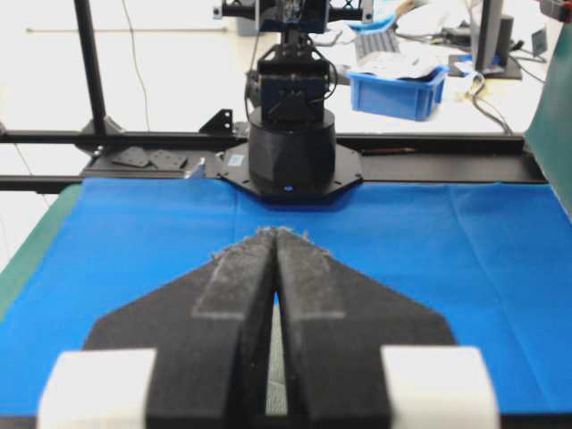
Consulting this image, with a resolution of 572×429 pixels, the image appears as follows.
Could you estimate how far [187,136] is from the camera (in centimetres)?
89.4

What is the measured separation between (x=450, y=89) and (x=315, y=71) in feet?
1.983

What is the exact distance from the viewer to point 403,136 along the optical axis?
36.77 inches

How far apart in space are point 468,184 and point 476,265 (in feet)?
0.651

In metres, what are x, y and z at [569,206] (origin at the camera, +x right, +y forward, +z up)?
(0.375, 0.757, 0.022)

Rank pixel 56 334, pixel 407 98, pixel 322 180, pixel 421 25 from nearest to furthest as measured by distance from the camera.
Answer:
pixel 56 334
pixel 322 180
pixel 407 98
pixel 421 25

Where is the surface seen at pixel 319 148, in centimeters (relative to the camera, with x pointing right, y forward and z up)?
(4.7, 73.4, 9.4)

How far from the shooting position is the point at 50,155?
2.903ft

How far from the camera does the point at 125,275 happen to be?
2.048ft

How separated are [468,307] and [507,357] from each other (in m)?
0.072

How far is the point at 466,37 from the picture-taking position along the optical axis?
1509 mm

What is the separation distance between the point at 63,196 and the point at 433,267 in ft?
1.586

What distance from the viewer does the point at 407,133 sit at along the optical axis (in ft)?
3.100

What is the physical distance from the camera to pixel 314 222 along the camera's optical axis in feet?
2.392

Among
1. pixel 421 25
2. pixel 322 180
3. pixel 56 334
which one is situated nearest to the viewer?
pixel 56 334

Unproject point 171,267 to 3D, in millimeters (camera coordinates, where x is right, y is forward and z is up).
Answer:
(-122, 638, -49)

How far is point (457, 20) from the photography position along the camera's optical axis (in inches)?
63.87

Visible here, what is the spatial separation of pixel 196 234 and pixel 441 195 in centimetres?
33.7

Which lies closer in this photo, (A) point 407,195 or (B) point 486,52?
(A) point 407,195

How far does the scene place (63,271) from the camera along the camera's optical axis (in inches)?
24.83

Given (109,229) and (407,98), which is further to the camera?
(407,98)

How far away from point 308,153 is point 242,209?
11.0cm

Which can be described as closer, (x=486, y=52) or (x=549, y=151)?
(x=549, y=151)
